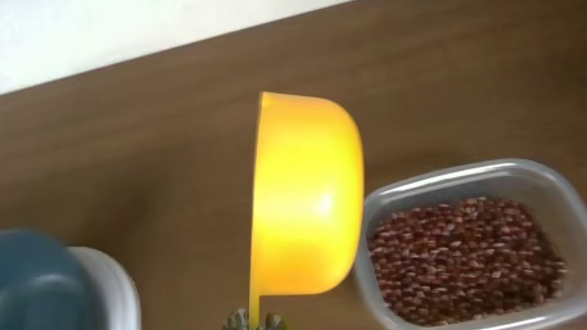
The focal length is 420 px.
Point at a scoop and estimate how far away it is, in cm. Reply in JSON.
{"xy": [307, 212], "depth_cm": 9.9}
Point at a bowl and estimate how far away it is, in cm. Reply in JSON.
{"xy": [518, 180], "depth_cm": 31.2}
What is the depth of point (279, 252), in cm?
10.0
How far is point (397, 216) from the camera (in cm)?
33.3
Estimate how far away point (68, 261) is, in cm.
32.0
